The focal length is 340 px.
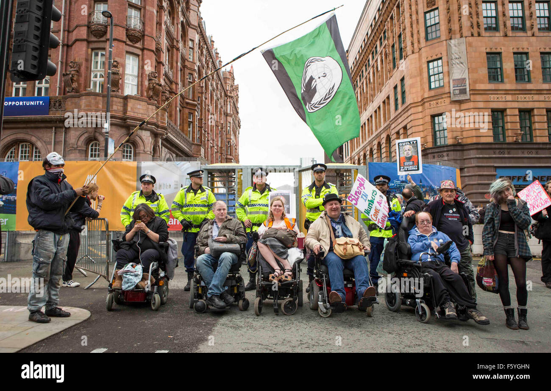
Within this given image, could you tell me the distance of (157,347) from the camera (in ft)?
11.5

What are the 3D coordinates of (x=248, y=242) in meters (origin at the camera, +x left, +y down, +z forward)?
(0.58, 1.01, 7.28)

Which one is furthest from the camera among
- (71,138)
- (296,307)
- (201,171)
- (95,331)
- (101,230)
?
(71,138)

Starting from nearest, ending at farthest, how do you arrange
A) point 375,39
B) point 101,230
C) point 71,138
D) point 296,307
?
point 296,307 < point 101,230 < point 71,138 < point 375,39

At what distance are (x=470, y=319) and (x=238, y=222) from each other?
3662mm

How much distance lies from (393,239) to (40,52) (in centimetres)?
513

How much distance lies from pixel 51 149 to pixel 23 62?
77.2 ft

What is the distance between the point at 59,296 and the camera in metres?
5.89

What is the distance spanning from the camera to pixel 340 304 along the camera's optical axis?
4.43 metres

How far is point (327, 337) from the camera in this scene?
12.7 feet

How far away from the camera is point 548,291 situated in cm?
666

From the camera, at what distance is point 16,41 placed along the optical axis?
361 cm

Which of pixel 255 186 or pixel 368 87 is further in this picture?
pixel 368 87

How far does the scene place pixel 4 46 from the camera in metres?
3.31

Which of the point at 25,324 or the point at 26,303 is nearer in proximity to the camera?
the point at 25,324

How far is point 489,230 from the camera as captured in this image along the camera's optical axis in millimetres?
4672

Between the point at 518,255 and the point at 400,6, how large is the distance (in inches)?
1255

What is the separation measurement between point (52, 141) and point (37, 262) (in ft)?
75.0

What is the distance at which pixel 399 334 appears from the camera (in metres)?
4.00

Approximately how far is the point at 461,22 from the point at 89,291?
29301mm

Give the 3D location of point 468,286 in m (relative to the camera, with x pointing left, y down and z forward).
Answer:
(-2.72, 1.29, 4.79)

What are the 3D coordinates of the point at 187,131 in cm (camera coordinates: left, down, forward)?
(903, -655, 3484)
